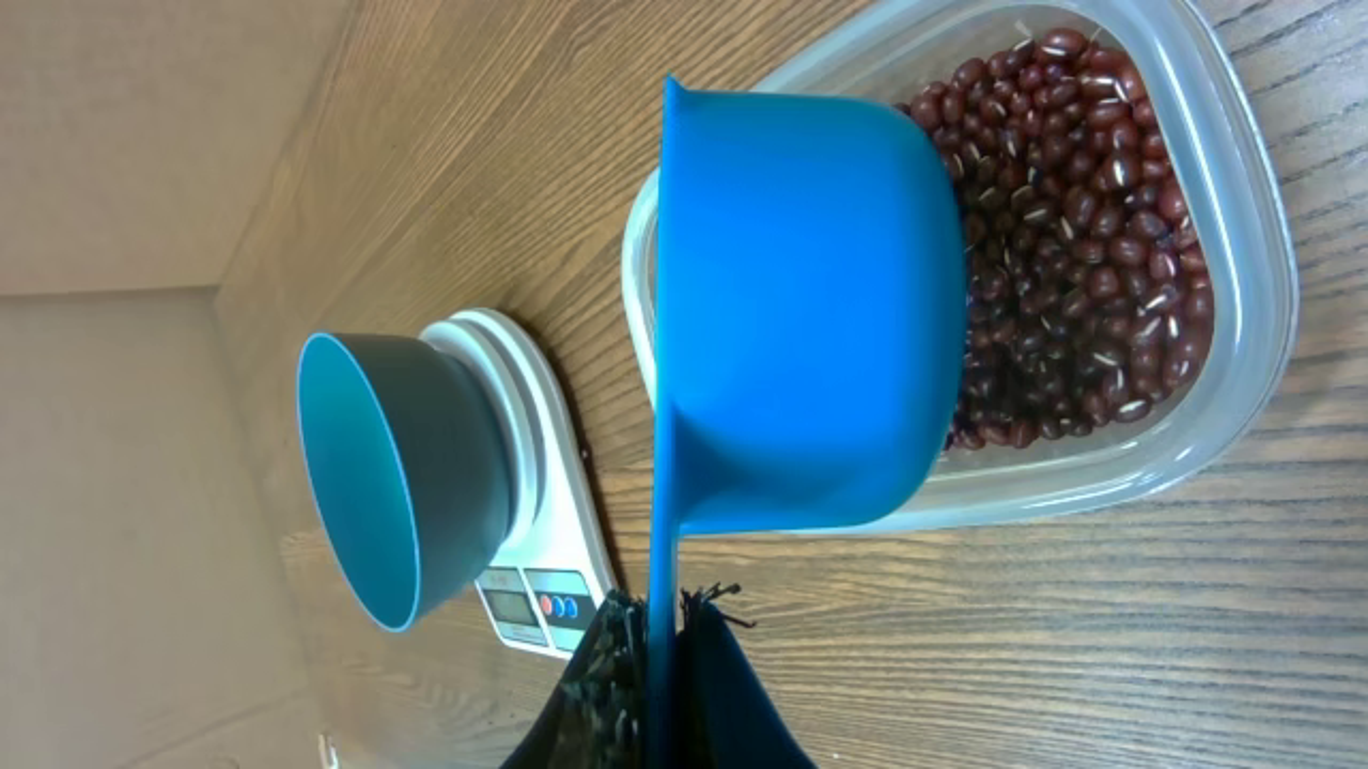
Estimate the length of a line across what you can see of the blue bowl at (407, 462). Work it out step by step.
Physical size: about 13.7 cm
Edges: (374, 337), (441, 602)
Apparent size = sqrt((441 - 374)^2 + (602 - 337)^2) = 273 px
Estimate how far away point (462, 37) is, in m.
0.404
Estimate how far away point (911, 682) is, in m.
0.262
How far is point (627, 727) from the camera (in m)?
0.060
